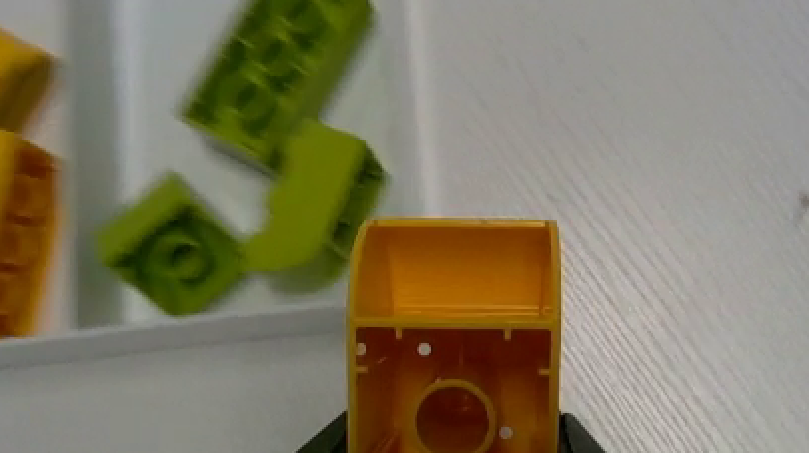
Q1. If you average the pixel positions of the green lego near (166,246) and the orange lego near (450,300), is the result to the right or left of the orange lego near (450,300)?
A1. left

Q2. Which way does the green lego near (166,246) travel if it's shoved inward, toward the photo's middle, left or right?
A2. right

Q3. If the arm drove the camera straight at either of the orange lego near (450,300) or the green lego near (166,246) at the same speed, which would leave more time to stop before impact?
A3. the green lego

